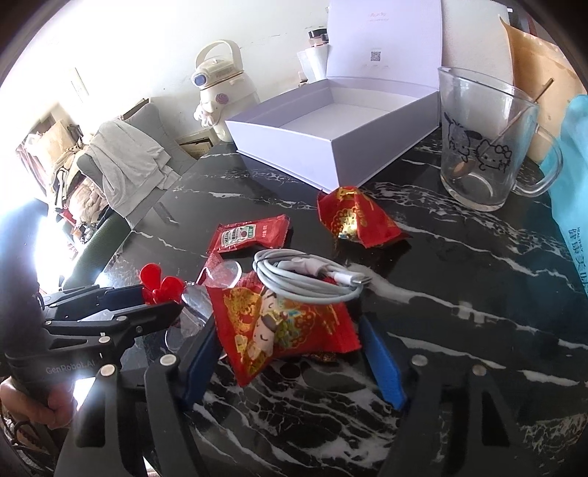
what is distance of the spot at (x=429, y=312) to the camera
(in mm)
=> about 118 mm
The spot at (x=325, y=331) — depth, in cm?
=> about 10.3 cm
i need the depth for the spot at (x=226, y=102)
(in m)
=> about 0.284 m
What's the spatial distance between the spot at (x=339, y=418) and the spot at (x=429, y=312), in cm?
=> about 8.2 cm
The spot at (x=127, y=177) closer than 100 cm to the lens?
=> yep
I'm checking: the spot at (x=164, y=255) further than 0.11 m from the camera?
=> yep
